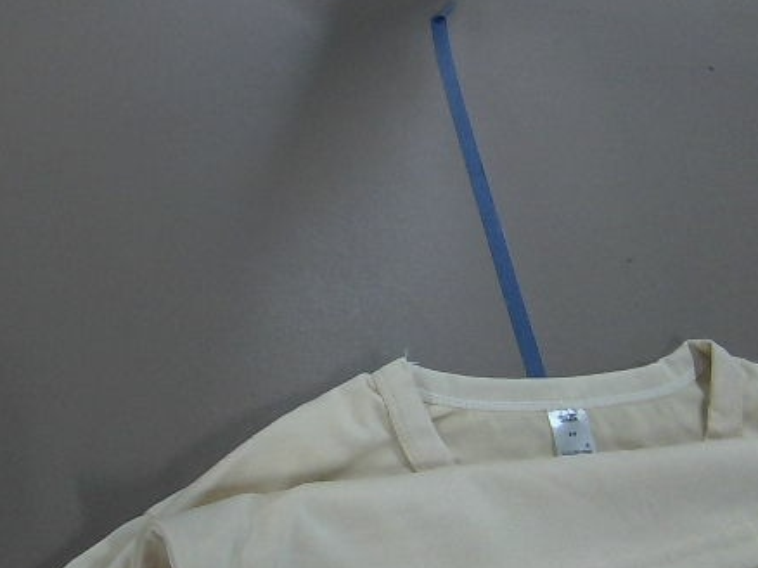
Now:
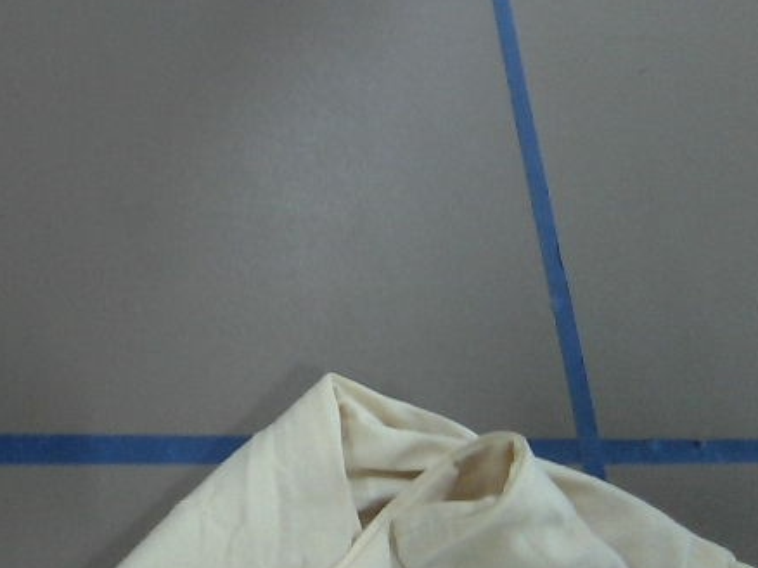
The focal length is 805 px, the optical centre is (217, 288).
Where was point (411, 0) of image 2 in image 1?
[402, 227]
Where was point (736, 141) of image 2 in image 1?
[729, 318]
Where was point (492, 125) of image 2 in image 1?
[492, 340]
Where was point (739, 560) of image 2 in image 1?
out of view
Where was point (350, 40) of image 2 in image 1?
[349, 275]
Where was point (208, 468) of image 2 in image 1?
out of view
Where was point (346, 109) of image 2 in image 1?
[353, 345]
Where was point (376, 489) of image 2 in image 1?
out of view
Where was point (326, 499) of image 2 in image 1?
out of view
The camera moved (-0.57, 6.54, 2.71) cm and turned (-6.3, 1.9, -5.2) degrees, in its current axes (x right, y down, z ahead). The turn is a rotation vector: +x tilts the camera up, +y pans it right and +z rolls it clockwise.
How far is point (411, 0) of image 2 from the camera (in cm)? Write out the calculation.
Match in image 1: (402, 227)
Lens distortion: small
With the camera's turn undone = (402, 227) rotated by (6.3, -1.9, 5.2) degrees = (385, 154)
Shift in y = 154 - 0 = 154 px
Pixels from centre = 154 - 288 = -134 px
Depth = (focal length · move down - pixels from centre · move ahead) / shift = (805 · 6.54 - (-134) · 2.71) / 154 = (5264.7 - (-363.14)) / 154 = 5627.84 / 154 = 36.5 cm
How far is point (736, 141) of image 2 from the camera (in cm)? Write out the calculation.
Match in image 1: (729, 318)
Lens distortion: small
With the camera's turn undone = (729, 318) rotated by (6.3, -1.9, 5.2) degrees = (691, 274)
Shift in y = 274 - 141 = 133 px
Pixels from centre = 274 - 288 = -14 px
Depth = (focal length · move down - pixels from centre · move ahead) / shift = (805 · 6.54 - (-14) · 2.71) / 133 = (5264.7 - (-37.94)) / 133 = 5302.64 / 133 = 39.9 cm
